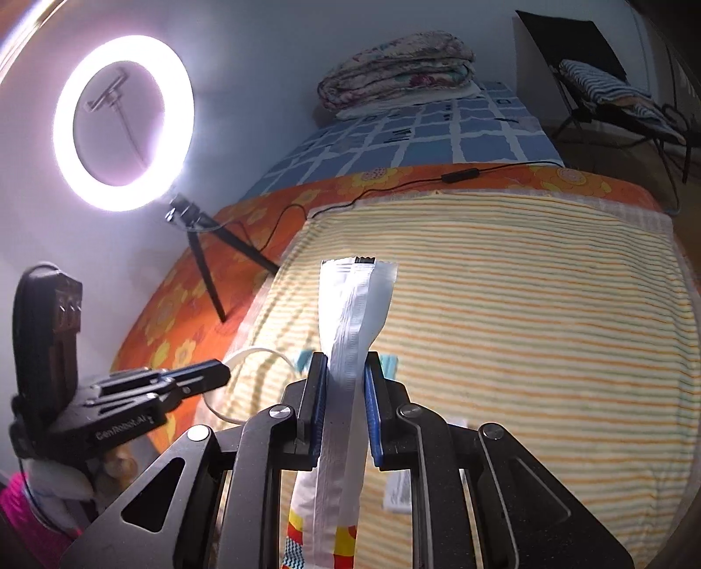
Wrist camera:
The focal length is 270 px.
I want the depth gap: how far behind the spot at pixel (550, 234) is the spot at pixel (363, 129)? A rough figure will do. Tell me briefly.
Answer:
0.62 meters.
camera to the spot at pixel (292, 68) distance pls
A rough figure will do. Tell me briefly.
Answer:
The camera is 0.99 meters from the spot at pixel (292, 68).
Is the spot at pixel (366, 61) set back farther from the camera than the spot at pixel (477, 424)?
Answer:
yes
